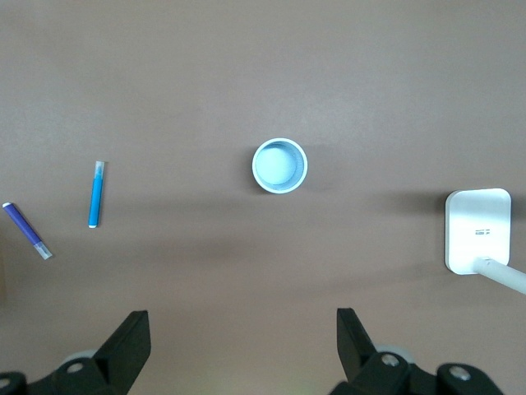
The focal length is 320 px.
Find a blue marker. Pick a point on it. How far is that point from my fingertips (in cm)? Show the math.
Where the fingertips would meet: pixel (244, 314), depth ≈ 16.4 cm
Blue marker: pixel (99, 164), depth ≈ 60.9 cm
Ahead = object depth - fingertip depth = 60.9 - 16.4 = 44.5 cm
Right of the fingertips ≈ -30.7 cm
Down from the fingertips ≈ -12.5 cm
Total distance = √(ahead² + right² + down²) = √(44.5² + (-30.7)² + (-12.5)²) = 55.5 cm
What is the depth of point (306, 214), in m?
0.625
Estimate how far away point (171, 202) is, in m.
0.622
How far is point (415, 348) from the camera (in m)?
0.663
